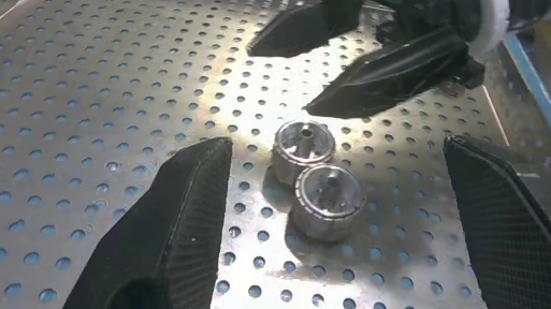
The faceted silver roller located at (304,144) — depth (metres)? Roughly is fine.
Around 0.25 metres.
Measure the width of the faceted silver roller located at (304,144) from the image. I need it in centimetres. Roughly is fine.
Around 4 centimetres.
